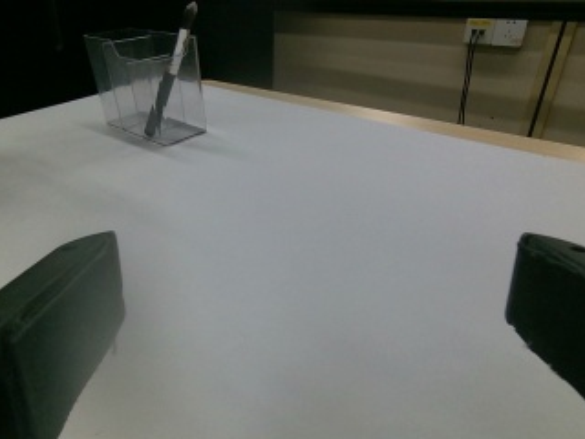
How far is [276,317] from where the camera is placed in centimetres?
20.8

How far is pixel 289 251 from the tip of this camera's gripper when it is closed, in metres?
0.144

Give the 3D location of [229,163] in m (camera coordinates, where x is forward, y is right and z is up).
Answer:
(0.371, -0.059, 0.052)

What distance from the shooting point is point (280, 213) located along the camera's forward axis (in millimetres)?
296

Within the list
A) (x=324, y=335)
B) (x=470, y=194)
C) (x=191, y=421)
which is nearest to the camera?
(x=191, y=421)

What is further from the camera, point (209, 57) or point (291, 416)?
point (209, 57)

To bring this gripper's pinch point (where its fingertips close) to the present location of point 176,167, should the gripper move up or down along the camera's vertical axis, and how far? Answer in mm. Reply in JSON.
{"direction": "up", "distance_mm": 57}

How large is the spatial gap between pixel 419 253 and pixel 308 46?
1.563 meters

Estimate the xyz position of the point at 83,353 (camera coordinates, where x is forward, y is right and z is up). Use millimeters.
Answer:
(64, -35, -22)

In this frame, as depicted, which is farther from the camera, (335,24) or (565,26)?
(335,24)

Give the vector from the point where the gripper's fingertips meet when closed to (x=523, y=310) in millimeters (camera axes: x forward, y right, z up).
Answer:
(-26, 45, -11)

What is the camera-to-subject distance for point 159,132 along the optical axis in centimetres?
40.4

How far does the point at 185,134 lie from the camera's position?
1.384 feet

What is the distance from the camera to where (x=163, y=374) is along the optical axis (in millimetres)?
179

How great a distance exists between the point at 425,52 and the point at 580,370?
4.954 feet

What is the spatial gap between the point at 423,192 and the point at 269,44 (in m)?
1.335

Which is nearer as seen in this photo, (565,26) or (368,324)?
(368,324)

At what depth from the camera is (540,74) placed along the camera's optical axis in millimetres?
1250

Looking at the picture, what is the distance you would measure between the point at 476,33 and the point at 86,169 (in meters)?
1.315

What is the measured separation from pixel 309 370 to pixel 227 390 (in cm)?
3.8

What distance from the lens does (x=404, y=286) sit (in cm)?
22.7

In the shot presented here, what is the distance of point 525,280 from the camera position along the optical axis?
0.085m

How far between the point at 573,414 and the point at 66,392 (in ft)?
0.609

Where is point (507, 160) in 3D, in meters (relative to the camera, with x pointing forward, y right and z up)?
(0.362, 0.192, 0.053)

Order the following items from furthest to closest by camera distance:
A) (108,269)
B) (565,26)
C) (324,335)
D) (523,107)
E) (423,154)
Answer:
(523,107) > (565,26) > (423,154) > (324,335) > (108,269)

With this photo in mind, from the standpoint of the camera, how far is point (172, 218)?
11.51 inches

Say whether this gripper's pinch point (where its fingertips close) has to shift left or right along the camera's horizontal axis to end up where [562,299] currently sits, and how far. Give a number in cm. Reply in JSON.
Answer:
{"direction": "right", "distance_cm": 4.7}
